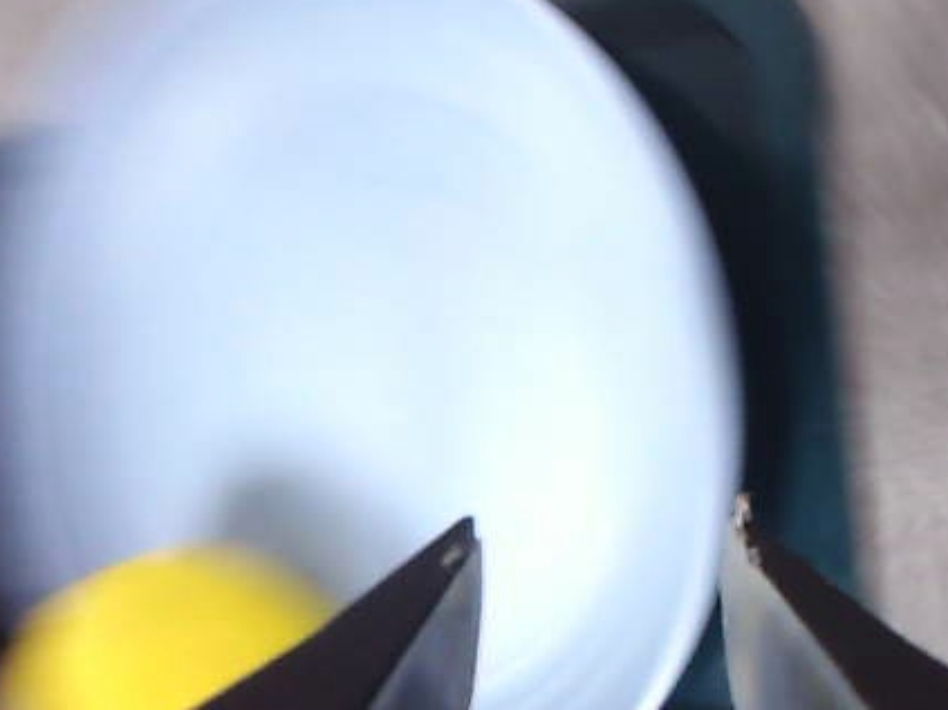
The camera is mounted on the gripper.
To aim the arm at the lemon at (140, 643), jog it 91 millimeters left and 53 millimeters down.
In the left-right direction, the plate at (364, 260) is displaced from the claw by 56 millimeters left.
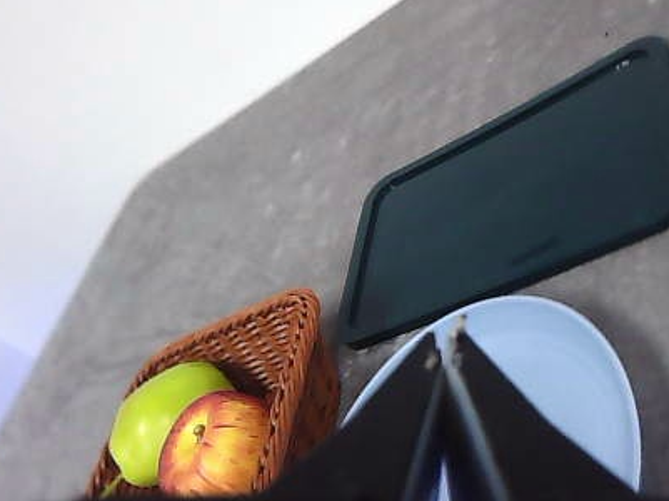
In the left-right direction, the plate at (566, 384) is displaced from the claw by 59 millimeters right.
